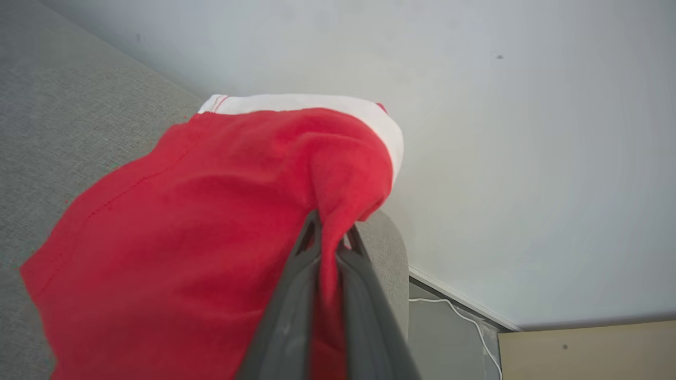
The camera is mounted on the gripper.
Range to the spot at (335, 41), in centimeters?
~33.2 centimeters
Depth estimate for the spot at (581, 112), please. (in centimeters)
~33.4 centimeters
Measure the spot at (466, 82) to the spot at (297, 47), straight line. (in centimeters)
~23.0 centimeters
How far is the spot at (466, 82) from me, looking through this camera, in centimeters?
~34.3 centimeters
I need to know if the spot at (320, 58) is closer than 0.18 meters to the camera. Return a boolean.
false
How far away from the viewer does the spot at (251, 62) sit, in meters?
~0.380 meters
